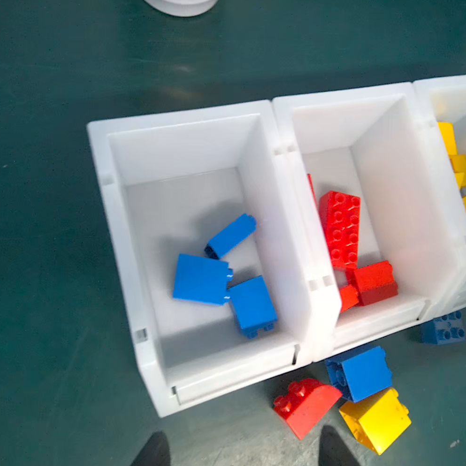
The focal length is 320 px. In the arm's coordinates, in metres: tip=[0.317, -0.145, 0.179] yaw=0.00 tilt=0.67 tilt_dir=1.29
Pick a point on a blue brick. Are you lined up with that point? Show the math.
Blue brick: at (359, 373)
Where the gripper would land if it went straight down: (198, 359)
Error right in the picture ~ 0.129 m
Error up in the picture ~ -0.016 m
Picture right, in the arm's axes = (cos(yaw), sin(yaw)) = (cos(0.00), sin(0.00)) = (1.000, 0.000)
Picture up, in the arm's axes = (-sin(yaw), cos(yaw)) = (0.000, 1.000)
Move = error right * picture right + error up * picture up = 0.129 * (1.000, 0.000) + (-0.016) * (0.000, 1.000) = (0.129, -0.016) m
Goal = tip + move = (0.317, -0.145) + (0.129, -0.016) = (0.446, -0.161) m
Length of the move = sqrt(0.129**2 + (-0.016)**2) = 0.130 m
Lined up (within 0.02 m)? 0.130 >= 0.02, so no
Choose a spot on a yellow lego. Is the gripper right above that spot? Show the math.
Yellow lego: at (378, 420)
Where the gripper would land if it went straight down: (198, 359)
Error right in the picture ~ 0.144 m
Error up in the picture ~ -0.050 m
Picture right, in the arm's axes = (cos(yaw), sin(yaw)) = (cos(0.00), sin(0.00)) = (1.000, 0.000)
Picture up, in the arm's axes = (-sin(yaw), cos(yaw)) = (0.000, 1.000)
Move = error right * picture right + error up * picture up = 0.144 * (1.000, 0.000) + (-0.050) * (0.000, 1.000) = (0.144, -0.050) m
Goal = tip + move = (0.317, -0.145) + (0.144, -0.050) = (0.461, -0.195) m
Length of the move = sqrt(0.144**2 + (-0.050)**2) = 0.152 m
Lined up (within 0.02 m)? 0.152 >= 0.02, so no
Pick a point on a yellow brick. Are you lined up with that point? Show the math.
Yellow brick: at (460, 160)
Where the gripper would land if it went straight down: (198, 359)
Error right in the picture ~ 0.269 m
Error up in the picture ~ 0.175 m
Picture right, in the arm's axes = (cos(yaw), sin(yaw)) = (cos(0.00), sin(0.00)) = (1.000, 0.000)
Picture up, in the arm's axes = (-sin(yaw), cos(yaw)) = (0.000, 1.000)
Move = error right * picture right + error up * picture up = 0.269 * (1.000, 0.000) + 0.175 * (0.000, 1.000) = (0.269, 0.175) m
Goal = tip + move = (0.317, -0.145) + (0.269, 0.175) = (0.586, 0.030) m
Length of the move = sqrt(0.269**2 + 0.175**2) = 0.321 m
Lined up (within 0.02 m)? 0.321 >= 0.02, so no
